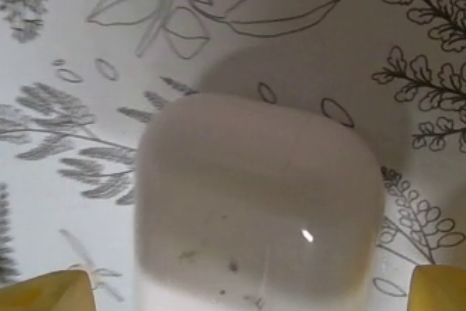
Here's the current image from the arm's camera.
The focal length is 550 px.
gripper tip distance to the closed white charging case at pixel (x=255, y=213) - 1.7 centimeters
